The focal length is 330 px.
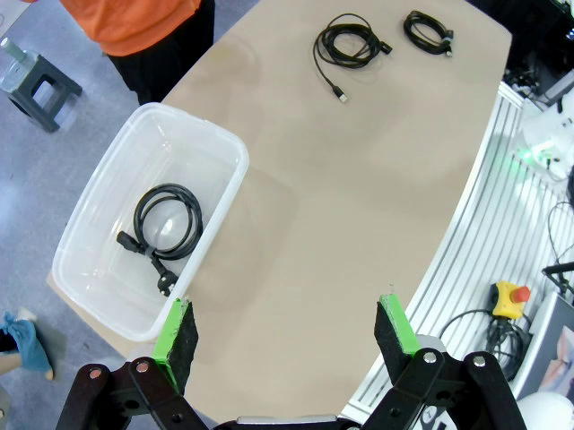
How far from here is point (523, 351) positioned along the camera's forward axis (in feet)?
2.037

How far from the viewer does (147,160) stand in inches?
21.09

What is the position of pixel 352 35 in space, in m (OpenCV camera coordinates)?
(0.148, -0.416, 0.637)

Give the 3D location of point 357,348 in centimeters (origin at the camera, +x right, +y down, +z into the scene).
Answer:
(12.1, 21.3, 51.2)

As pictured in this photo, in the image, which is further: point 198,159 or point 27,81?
point 27,81

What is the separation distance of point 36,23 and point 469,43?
3018mm

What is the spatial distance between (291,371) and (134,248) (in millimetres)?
331

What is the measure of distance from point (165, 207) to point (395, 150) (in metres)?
0.434

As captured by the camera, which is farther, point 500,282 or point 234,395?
point 500,282

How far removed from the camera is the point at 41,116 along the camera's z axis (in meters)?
1.366

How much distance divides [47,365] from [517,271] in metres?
2.051

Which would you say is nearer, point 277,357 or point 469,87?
point 277,357

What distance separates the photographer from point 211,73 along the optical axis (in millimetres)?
609

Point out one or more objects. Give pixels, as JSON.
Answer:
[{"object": "clear bin", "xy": [226, 142]}]

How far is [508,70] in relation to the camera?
1.751 m

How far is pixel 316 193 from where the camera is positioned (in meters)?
0.562

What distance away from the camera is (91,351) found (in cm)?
131.8

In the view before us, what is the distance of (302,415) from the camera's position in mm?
484
